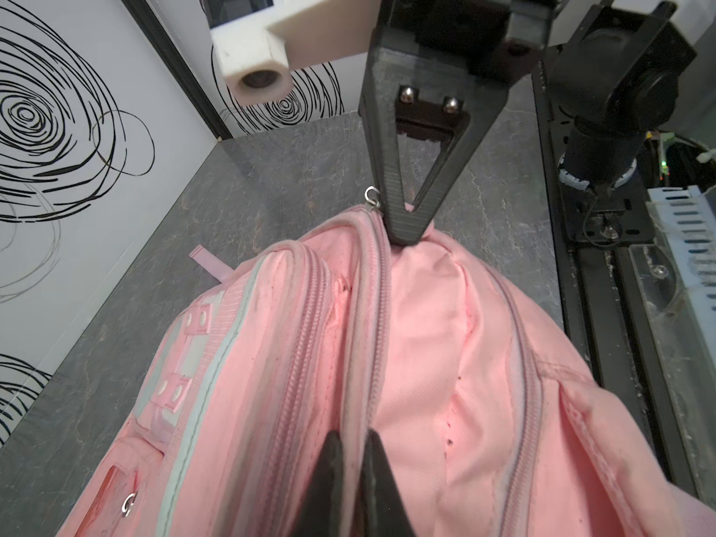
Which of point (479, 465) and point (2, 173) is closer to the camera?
point (479, 465)

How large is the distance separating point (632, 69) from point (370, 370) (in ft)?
0.997

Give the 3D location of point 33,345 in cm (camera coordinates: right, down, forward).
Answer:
(-54.0, 11.9, 48.6)

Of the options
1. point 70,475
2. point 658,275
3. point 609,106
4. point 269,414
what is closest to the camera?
point 269,414

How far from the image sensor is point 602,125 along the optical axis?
0.274 metres

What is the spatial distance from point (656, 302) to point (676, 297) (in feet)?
0.052

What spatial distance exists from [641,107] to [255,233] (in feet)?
1.589

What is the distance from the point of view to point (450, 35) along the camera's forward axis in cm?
12.8

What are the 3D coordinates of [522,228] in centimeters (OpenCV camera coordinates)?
(19.1, -4.3, 35.3)

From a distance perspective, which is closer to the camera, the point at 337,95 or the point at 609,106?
the point at 609,106

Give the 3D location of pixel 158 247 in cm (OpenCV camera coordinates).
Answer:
(-39.6, -3.9, 58.7)

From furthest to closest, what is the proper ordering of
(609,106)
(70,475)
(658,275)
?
(70,475) → (658,275) → (609,106)

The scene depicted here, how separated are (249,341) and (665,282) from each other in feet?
1.165

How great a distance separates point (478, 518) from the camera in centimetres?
9.5

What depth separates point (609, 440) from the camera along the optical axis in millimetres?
118

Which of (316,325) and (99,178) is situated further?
(99,178)

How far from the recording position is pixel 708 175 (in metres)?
0.322

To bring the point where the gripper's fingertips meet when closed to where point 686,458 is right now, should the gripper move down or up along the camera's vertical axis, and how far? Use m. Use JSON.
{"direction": "down", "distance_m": 0.071}

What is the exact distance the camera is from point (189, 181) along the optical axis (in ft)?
2.441

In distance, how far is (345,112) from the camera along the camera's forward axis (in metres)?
0.707

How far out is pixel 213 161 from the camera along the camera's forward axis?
0.721 m

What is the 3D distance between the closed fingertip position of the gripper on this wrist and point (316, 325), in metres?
0.040

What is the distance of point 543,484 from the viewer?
113mm

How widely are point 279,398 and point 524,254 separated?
32.2 centimetres

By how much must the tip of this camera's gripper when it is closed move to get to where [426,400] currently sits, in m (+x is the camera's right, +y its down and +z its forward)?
(0.026, -0.010, 0.009)

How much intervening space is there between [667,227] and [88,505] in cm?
61.8

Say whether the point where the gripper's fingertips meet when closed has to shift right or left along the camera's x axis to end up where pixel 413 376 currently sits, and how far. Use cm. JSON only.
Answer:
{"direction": "right", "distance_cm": 2.2}
